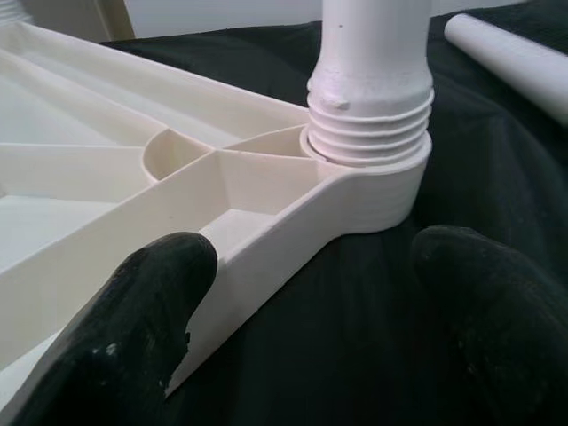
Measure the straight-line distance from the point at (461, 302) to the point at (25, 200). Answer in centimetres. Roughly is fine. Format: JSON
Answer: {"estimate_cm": 20}
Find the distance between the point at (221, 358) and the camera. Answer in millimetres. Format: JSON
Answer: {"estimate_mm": 115}
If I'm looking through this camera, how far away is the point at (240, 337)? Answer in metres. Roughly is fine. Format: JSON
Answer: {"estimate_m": 0.12}
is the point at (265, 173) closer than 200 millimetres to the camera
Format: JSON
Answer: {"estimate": true}
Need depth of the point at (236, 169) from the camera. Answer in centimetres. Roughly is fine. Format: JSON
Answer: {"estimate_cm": 15}
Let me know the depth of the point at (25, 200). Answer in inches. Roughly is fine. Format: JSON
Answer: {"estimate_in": 7}
